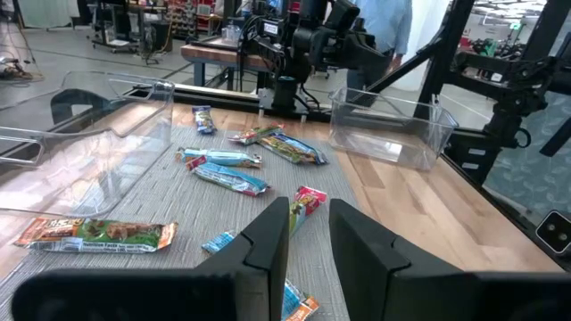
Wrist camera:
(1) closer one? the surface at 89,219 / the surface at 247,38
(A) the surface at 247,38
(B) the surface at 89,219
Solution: (B)
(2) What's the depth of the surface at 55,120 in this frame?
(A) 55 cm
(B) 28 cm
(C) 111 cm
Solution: (A)
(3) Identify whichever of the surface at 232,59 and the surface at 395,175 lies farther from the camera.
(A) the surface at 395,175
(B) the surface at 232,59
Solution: (B)
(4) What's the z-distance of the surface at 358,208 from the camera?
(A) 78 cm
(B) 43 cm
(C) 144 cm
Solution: (B)
